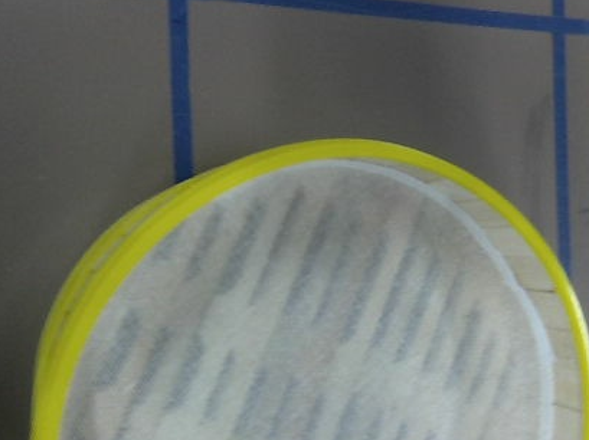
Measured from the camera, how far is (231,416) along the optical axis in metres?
0.257

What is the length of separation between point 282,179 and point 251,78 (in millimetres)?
115

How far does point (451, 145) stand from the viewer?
1.299 feet

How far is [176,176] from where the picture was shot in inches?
13.33

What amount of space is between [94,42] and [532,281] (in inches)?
9.11

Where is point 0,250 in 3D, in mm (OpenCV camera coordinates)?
(-137, 14, 310)

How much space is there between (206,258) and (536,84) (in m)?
0.268

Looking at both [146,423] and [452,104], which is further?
[452,104]

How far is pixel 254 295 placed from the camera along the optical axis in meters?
0.261

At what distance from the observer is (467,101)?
1.314 feet

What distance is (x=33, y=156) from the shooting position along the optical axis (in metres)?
0.316

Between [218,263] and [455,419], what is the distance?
12.7cm

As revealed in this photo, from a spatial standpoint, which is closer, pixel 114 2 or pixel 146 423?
pixel 146 423

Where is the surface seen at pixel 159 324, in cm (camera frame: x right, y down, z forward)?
(-5.0, 3.9, 24.7)

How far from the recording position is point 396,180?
273 millimetres

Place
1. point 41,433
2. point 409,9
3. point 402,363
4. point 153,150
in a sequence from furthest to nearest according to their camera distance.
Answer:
point 409,9 > point 153,150 > point 402,363 > point 41,433

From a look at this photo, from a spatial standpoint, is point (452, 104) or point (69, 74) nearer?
point (69, 74)

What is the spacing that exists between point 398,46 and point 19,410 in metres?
0.277

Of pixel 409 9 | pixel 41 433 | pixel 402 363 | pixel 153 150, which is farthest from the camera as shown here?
pixel 409 9

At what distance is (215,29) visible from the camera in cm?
34.8

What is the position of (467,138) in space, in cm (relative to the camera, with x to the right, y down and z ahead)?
(10.3, -4.9, 40.0)

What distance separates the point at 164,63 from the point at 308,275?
5.58 inches

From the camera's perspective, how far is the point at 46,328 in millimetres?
299
